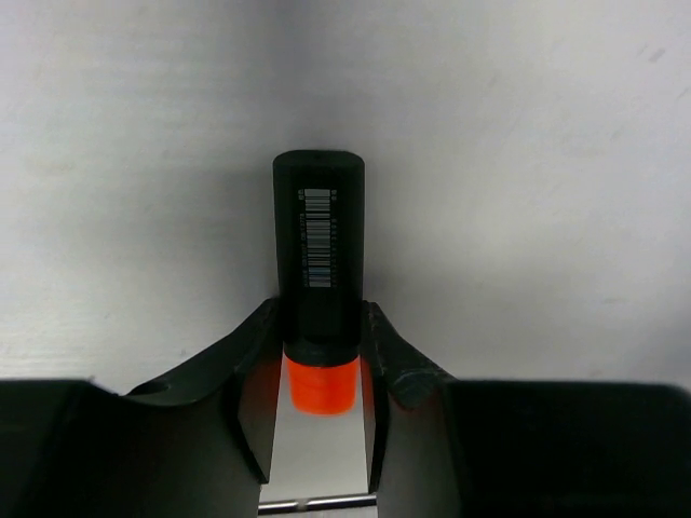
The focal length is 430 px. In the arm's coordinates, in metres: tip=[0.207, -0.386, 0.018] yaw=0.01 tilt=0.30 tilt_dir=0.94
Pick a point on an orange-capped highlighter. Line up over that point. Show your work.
Orange-capped highlighter: at (317, 183)
Spot straight below the gripper: (322, 310)
Error right in the picture ~ 0.000 m
Error up in the picture ~ 0.052 m
Picture right, in the arm's axes = (cos(yaw), sin(yaw)) = (cos(0.01), sin(0.01)) = (1.000, 0.010)
Picture up, in the arm's axes = (-sin(yaw), cos(yaw)) = (-0.010, 1.000)
Move = error right * picture right + error up * picture up = 0.000 * (1.000, 0.010) + 0.052 * (-0.010, 1.000) = (-0.001, 0.052) m
Target = tip + move = (0.207, -0.386) + (-0.001, 0.052) = (0.206, -0.334) m
Distance to move = sqrt((-0.001)**2 + 0.052**2) = 0.052 m
Already lined up (within 0.02 m)? 0.052 >= 0.02, so no
